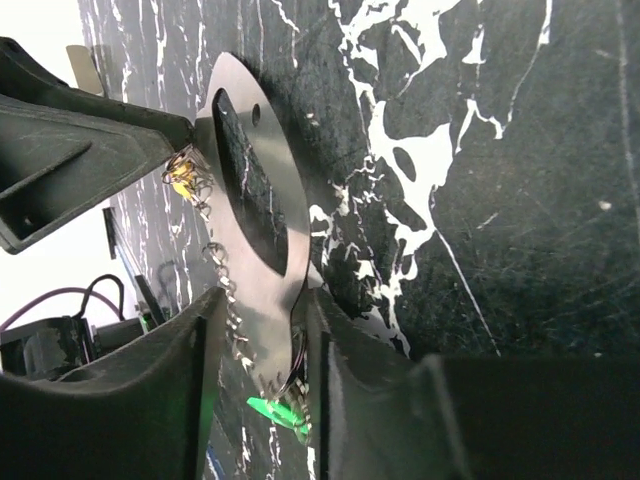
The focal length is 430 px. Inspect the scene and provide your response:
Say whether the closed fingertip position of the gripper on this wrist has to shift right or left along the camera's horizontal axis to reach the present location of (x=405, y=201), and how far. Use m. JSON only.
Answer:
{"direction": "right", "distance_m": 0.040}

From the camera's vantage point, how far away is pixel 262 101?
0.156m

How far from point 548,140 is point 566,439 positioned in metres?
0.058

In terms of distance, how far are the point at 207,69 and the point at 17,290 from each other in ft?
2.090

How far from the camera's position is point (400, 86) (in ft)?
0.334

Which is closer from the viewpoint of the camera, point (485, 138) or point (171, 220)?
point (485, 138)

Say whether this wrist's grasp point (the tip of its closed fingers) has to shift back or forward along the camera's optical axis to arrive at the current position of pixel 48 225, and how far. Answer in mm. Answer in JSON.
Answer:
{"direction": "forward", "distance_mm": 38}

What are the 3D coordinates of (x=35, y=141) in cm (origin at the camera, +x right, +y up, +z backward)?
(-12.4, 4.3, -17.9)

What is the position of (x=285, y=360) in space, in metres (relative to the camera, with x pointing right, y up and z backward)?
(-0.014, -0.047, -0.169)

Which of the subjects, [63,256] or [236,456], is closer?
[236,456]

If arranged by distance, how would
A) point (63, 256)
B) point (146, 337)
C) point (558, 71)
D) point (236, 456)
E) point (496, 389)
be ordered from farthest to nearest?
point (63, 256)
point (236, 456)
point (146, 337)
point (558, 71)
point (496, 389)

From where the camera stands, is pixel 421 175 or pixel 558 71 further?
pixel 421 175

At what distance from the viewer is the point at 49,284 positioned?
66.9cm

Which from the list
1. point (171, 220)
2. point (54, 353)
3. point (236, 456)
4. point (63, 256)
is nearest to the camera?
point (236, 456)

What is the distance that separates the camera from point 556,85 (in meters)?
0.074

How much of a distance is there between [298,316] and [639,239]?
112mm

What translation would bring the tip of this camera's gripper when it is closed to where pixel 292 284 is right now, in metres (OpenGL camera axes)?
(0.009, 0.003, -0.012)

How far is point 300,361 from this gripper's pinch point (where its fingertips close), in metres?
0.032

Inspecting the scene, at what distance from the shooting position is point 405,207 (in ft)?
0.355

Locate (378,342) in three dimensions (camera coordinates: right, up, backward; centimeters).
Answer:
(1.2, -2.2, -9.4)

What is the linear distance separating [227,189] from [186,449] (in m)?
0.139

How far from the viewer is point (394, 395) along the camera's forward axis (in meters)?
0.039

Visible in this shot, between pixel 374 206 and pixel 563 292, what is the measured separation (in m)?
0.051

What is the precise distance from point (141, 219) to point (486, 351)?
406 mm

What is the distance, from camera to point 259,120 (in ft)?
0.539

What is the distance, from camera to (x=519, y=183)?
0.082 m

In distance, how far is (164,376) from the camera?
7.2 cm
